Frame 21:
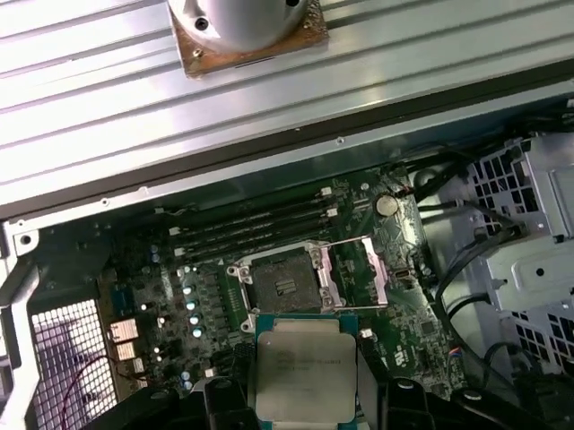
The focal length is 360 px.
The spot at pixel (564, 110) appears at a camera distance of 10 in.
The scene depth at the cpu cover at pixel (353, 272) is 13 in.
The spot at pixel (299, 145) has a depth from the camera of 8 in.
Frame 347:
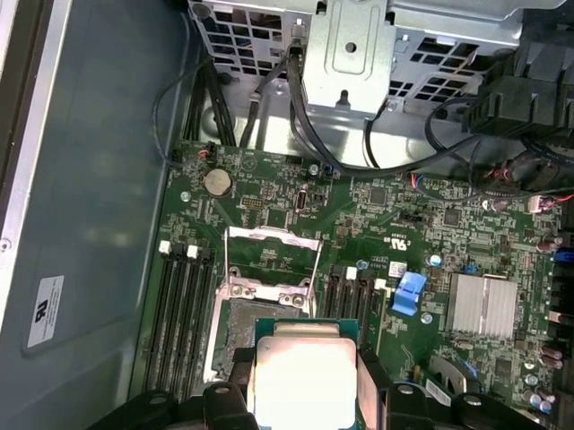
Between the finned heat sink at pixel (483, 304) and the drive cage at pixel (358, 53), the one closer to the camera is the drive cage.
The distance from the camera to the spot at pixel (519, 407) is 10 in.
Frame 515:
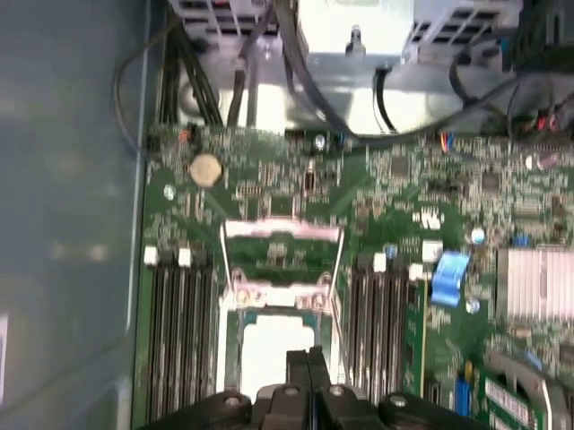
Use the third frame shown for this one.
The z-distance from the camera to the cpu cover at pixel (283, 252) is 9 in.
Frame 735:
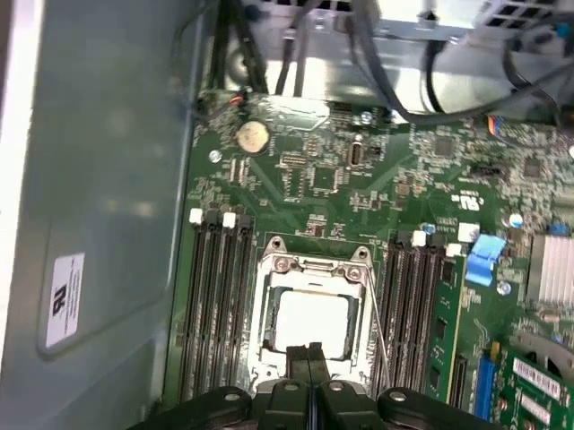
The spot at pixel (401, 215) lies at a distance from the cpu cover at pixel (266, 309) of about 4 in.
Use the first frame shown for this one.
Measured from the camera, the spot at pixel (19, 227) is 8 in away.
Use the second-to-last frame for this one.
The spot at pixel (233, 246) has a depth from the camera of 9 in.
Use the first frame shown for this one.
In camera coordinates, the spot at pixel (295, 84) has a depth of 15 in.
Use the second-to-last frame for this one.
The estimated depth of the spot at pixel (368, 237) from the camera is 9 in.
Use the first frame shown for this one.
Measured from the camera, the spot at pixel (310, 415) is 6 in away.
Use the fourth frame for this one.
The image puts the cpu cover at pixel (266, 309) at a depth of 9 in.
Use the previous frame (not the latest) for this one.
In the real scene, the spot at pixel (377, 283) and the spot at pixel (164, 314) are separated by 5 in, point to point.
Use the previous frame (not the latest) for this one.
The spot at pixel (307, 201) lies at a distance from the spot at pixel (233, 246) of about 2 in.
